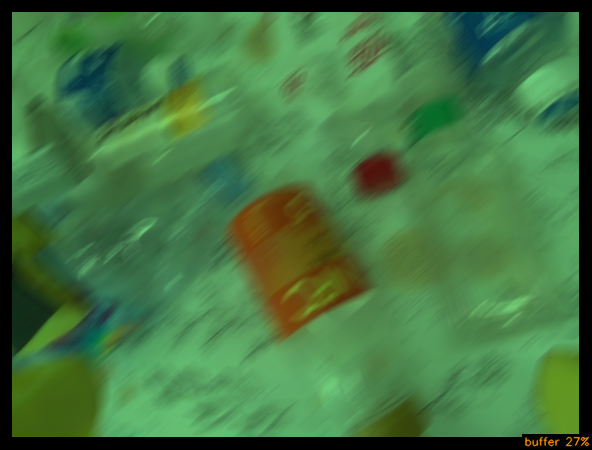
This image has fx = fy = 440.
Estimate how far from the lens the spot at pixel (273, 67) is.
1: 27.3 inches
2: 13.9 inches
2
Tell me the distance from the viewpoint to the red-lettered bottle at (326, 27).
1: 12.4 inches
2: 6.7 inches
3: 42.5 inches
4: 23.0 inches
1
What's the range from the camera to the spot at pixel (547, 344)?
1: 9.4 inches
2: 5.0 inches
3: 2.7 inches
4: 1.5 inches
1
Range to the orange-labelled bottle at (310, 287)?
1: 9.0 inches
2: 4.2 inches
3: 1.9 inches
1
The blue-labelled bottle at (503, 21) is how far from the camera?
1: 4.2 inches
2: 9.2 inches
2
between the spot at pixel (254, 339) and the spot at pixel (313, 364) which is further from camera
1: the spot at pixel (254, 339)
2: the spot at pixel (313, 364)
1
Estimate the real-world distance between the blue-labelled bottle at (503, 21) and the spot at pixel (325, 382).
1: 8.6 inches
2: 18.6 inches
1
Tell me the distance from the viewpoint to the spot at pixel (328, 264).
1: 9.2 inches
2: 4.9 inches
1
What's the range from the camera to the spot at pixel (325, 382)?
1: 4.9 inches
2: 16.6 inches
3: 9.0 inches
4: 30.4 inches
3
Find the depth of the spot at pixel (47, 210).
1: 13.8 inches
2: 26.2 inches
1
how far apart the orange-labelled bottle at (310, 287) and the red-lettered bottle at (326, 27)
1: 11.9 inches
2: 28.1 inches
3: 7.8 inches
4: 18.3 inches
3
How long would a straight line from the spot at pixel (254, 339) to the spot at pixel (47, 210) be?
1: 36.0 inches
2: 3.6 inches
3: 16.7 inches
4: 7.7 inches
4
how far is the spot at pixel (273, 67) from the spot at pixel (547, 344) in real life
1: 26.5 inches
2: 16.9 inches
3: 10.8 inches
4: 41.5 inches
3
